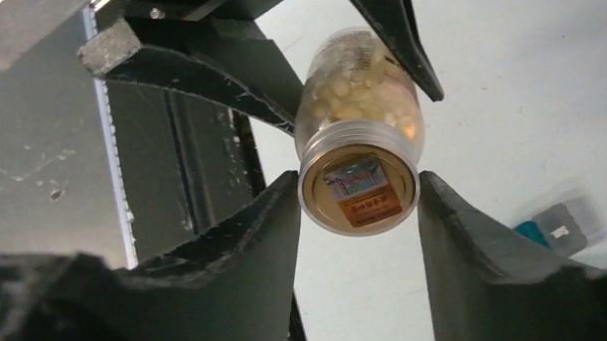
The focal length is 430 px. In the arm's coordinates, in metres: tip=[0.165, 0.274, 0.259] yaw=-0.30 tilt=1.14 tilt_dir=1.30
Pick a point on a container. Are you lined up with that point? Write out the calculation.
Container: at (359, 119)
Where the gripper would land if lowered vertically: (360, 178)
Offset right in the picture ~ 0.001 m
Offset up in the picture ~ 0.018 m
Picture right, in the arm's axes = (cos(yaw), sin(yaw)) = (cos(-0.30), sin(-0.30)) = (0.955, -0.296)
Picture up, in the arm's axes = (-sin(yaw), cos(yaw)) = (0.296, 0.955)
Move = offset right * picture right + offset up * picture up = 0.001 * (0.955, -0.296) + 0.018 * (0.296, 0.955) = (0.006, 0.017) m
New position = tip + move = (0.165, 0.274) + (0.006, 0.017) = (0.171, 0.291) m
Distance to move = sqrt(0.006**2 + 0.017**2) = 0.018 m
Lined up (within 0.02 m)? 0.018 < 0.02, so yes
